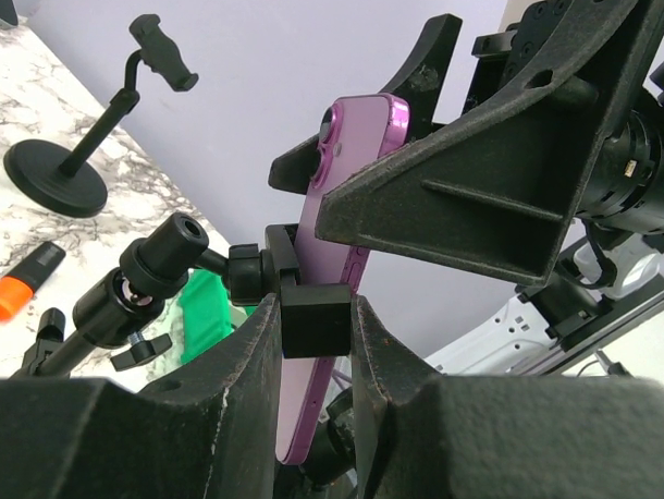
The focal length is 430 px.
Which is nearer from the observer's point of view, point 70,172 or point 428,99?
point 428,99

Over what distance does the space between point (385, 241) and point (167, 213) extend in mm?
596

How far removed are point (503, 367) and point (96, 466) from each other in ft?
1.588

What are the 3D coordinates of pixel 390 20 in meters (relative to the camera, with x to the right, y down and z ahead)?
(0.089, -0.350, 0.648)

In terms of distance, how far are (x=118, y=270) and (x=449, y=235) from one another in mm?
127

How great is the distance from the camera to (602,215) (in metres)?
0.202

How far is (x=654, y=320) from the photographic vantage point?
727 millimetres

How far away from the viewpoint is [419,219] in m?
0.136

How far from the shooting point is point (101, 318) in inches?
6.52

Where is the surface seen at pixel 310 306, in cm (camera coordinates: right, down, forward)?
(-0.7, 1.9, 14.0)

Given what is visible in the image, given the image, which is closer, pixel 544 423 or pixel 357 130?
pixel 544 423

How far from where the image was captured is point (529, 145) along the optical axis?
14.0 centimetres

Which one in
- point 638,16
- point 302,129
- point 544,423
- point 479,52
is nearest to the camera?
point 544,423

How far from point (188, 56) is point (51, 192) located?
1.168 feet

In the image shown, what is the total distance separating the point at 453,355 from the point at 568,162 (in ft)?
1.217

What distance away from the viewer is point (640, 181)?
0.189 m

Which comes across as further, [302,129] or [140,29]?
[302,129]

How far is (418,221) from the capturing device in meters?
0.136

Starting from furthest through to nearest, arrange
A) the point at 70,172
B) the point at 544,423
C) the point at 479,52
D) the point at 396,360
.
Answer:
the point at 70,172
the point at 479,52
the point at 396,360
the point at 544,423

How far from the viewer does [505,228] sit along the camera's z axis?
145mm

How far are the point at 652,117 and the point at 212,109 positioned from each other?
26.11 inches

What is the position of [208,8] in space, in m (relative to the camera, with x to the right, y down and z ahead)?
(-0.199, -0.388, 0.683)

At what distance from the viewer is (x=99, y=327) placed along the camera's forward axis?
6.60 inches
